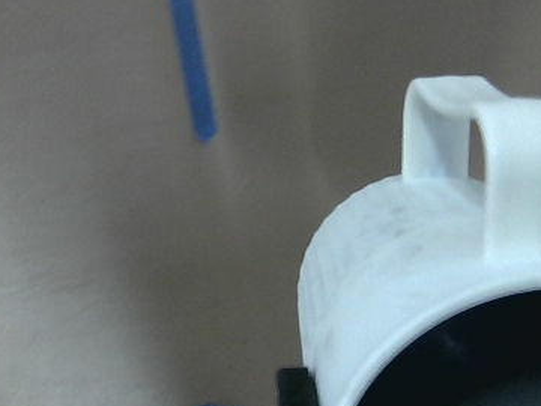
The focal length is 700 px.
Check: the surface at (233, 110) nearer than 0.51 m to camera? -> yes
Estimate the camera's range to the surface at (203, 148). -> 0.286 m
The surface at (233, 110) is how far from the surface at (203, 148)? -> 0.020 m
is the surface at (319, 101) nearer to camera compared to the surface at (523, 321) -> no
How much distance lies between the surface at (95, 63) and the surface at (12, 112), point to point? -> 0.039 m
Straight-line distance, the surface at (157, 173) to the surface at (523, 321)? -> 0.153 m
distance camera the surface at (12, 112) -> 0.276 m
